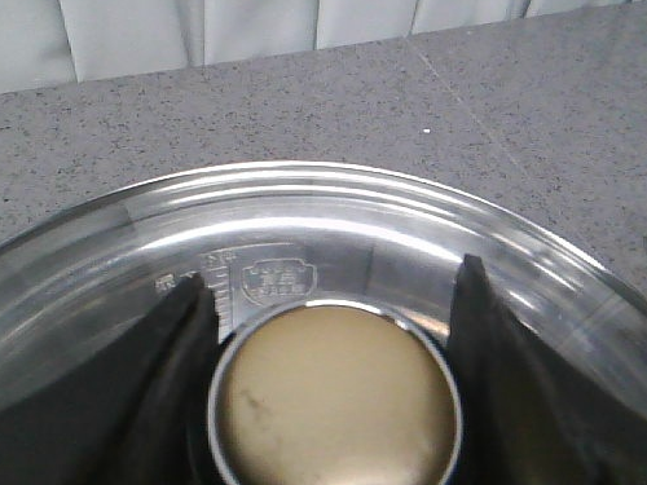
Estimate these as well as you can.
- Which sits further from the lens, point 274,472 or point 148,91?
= point 148,91
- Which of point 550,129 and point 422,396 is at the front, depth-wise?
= point 422,396
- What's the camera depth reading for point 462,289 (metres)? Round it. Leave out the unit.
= 0.12
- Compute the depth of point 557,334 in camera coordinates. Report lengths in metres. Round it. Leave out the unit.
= 0.19
